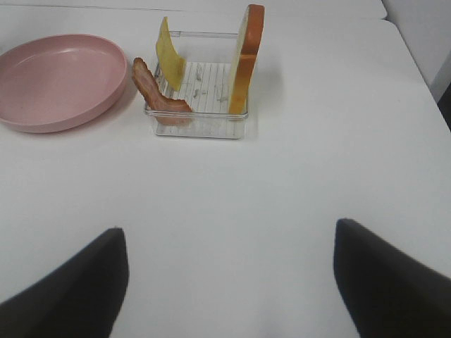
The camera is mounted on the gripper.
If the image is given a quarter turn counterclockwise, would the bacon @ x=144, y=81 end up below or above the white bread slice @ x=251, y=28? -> below
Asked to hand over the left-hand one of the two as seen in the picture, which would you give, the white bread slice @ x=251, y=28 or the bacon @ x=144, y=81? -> the bacon
